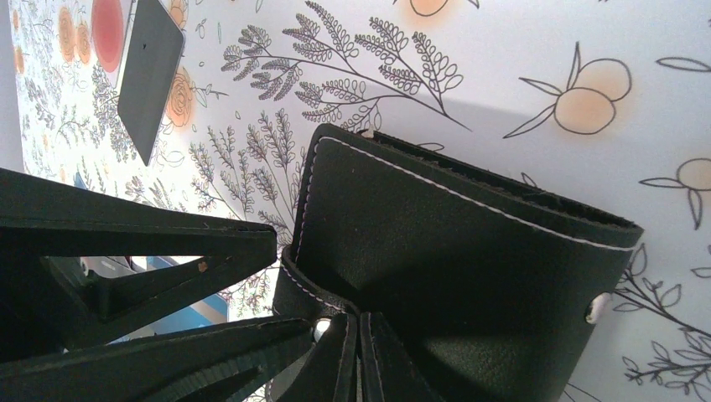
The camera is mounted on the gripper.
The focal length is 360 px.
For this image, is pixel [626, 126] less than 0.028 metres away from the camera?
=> no
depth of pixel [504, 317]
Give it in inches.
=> 2.8 inches
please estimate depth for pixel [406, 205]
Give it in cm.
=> 8.3 centimetres
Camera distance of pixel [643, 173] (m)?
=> 0.068 metres
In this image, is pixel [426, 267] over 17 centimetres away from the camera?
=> no
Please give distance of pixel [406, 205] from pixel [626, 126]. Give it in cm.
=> 4.6 centimetres
